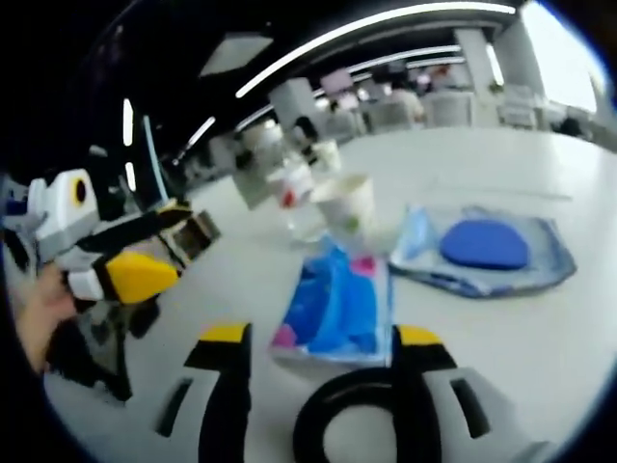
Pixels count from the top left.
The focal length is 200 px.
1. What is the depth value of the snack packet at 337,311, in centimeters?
Roughly 16.5 centimetres
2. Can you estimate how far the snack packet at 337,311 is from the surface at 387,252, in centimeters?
Roughly 10.5 centimetres
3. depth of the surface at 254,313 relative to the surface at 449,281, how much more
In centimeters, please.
Roughly 7.0 centimetres
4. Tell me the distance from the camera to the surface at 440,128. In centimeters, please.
Roughly 65.2 centimetres
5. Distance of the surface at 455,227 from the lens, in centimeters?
Roughly 19.9 centimetres
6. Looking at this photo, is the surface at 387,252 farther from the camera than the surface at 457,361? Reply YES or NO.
YES
